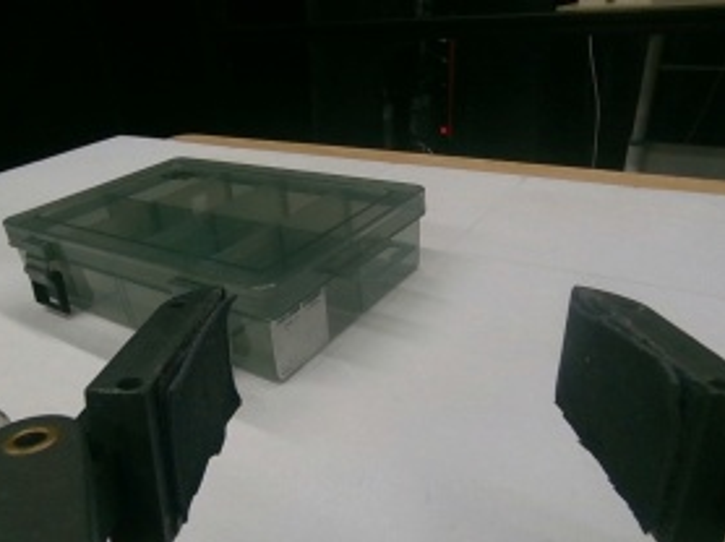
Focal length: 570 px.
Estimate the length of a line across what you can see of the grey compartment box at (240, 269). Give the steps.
True size ≈ 20.9 cm
Edge pixels: (11, 243), (392, 287)
Size in pixels = √((392 − 11)² + (287 − 243)²) = 384 px
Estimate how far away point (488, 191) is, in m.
0.425
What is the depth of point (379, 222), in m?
0.271
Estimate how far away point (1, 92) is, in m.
0.906
